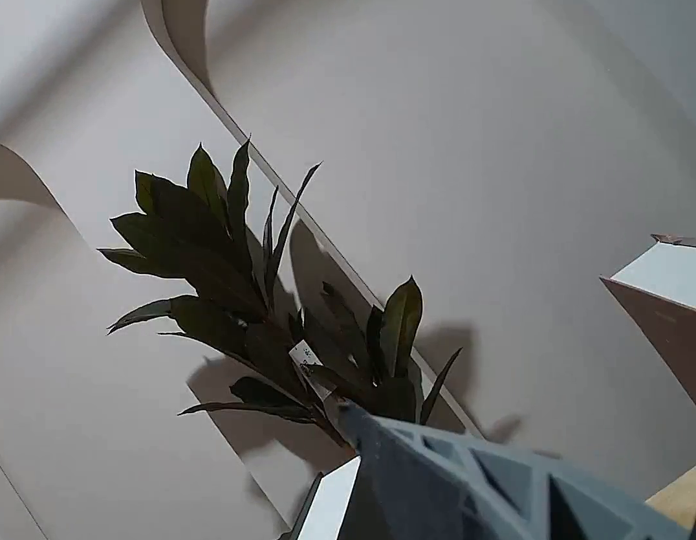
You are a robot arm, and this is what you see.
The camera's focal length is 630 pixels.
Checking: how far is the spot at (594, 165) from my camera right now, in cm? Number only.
167
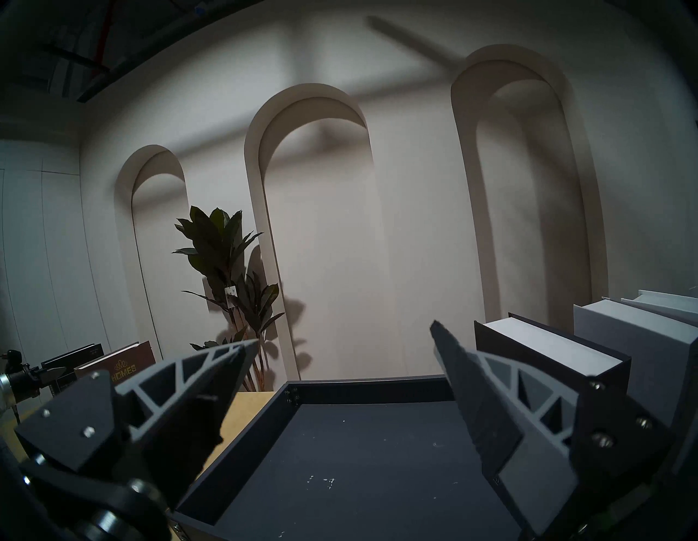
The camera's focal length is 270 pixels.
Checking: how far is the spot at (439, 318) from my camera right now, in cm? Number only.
153
